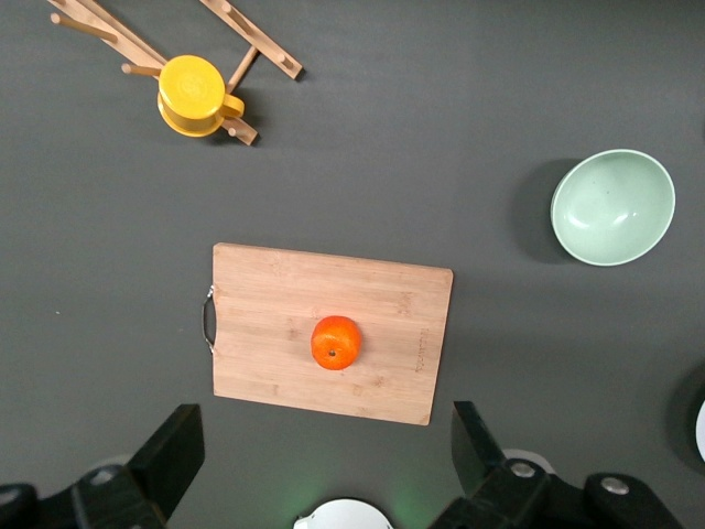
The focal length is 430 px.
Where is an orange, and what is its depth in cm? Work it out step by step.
Pixel: (336, 338)
Opposite edges: (335, 315), (335, 369)
Size in the image = 369 − 315 = 54 px
Actual size ≈ 7.3 cm
Distance = focal length × actual size / size in the image = 430 × 7.3 / 54 = 58.1 cm
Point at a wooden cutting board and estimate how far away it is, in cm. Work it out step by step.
Pixel: (272, 294)
Opposite edges: (217, 319), (441, 347)
Size in the image = √((441 − 217)² + (347 − 319)²) = 226 px
Actual size ≈ 32.6 cm
Distance = focal length × actual size / size in the image = 430 × 32.6 / 226 = 62.0 cm
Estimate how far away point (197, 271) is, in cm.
61.9
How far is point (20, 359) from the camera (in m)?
0.685
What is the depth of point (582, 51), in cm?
50.3
